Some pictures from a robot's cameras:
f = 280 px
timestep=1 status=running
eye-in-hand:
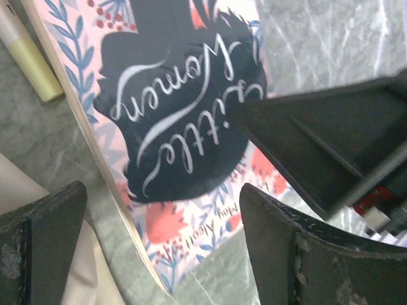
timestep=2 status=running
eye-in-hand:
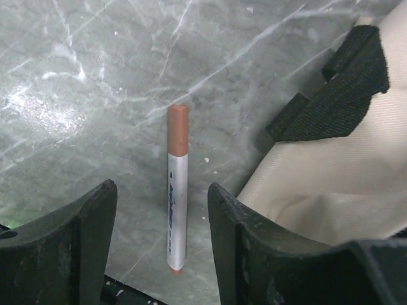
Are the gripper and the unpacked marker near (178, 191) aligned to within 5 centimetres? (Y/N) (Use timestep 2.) Y
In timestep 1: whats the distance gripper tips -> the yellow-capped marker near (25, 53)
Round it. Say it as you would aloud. nine centimetres
